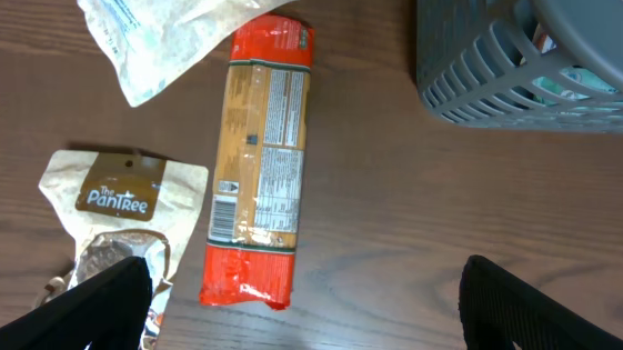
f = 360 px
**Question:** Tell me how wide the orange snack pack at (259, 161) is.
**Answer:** 8.6 cm

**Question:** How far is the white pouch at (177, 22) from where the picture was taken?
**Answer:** 36.6 cm

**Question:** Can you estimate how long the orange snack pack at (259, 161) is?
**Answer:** 28.0 cm

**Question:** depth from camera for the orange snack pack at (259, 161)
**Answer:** 35.2 cm

